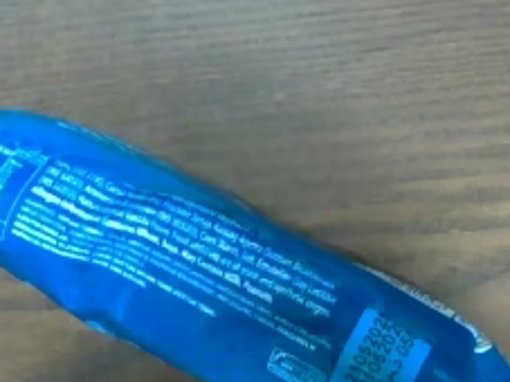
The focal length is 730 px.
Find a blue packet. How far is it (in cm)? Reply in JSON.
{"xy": [147, 252], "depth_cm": 17.6}
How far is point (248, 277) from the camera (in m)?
0.17
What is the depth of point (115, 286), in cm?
17.9
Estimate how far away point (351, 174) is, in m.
0.23
